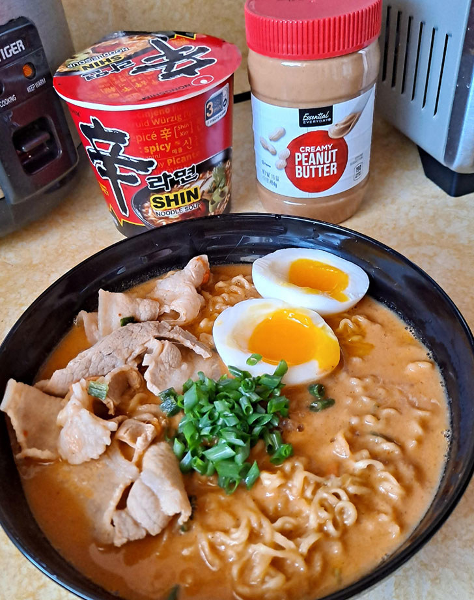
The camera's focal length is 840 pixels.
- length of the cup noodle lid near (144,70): 94 mm.
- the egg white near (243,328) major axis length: 61 mm.
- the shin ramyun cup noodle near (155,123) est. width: 95 mm.
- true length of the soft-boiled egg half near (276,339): 61 mm.
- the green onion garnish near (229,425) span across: 54 mm.
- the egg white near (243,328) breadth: 37 mm.
